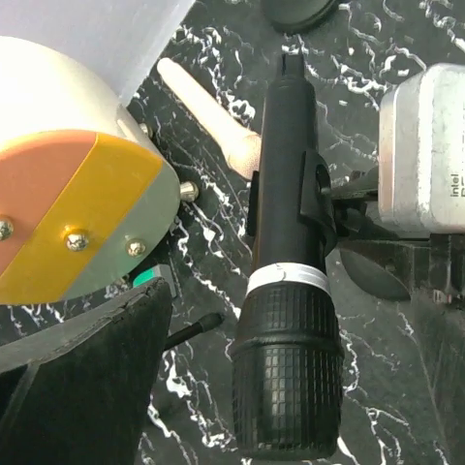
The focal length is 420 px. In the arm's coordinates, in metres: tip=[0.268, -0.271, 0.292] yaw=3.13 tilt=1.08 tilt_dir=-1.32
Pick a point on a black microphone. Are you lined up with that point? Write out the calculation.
Black microphone: pixel (285, 349)
Where the gripper would land if lowered vertically: (314, 287)
Gap right in the image ≈ -0.005 m
Gap up in the image ≈ -0.023 m
Image right, in the arm's axes = (cos(yaw), sin(yaw)) = (cos(3.13), sin(3.13)) = (-1.000, 0.012)
Image up, in the arm's axes = (-sin(yaw), cos(yaw)) = (-0.012, -1.000)
Move = gap right × image right + gap up × image up = -0.005 × (-1.000, 0.012) + (-0.023) × (-0.012, -1.000) = (0.005, 0.023) m
Target = tip + move = (0.268, -0.271) + (0.005, 0.023) = (0.273, -0.248) m
Distance to move = √(0.005² + 0.023²) = 0.024 m
Lined up (within 0.02 m)? 0.024 ≥ 0.02, so no
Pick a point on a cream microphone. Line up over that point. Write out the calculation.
Cream microphone: pixel (236, 139)
Where the gripper would land if lowered vertically: (314, 287)
Gap right in the image ≈ -0.185 m
Gap up in the image ≈ 0.169 m
Image right, in the arm's axes = (cos(yaw), sin(yaw)) = (cos(3.13), sin(3.13)) = (-1.000, 0.012)
Image up, in the arm's axes = (-sin(yaw), cos(yaw)) = (-0.012, -1.000)
Move = gap right × image right + gap up × image up = -0.185 × (-1.000, 0.012) + 0.169 × (-0.012, -1.000) = (0.183, -0.171) m
Target = tip + move = (0.268, -0.271) + (0.183, -0.171) = (0.451, -0.442) m
Distance to move = √(0.183² + (-0.171)²) = 0.250 m
Lined up before moving (within 0.02 m)? 0.250 ≥ 0.02, so no
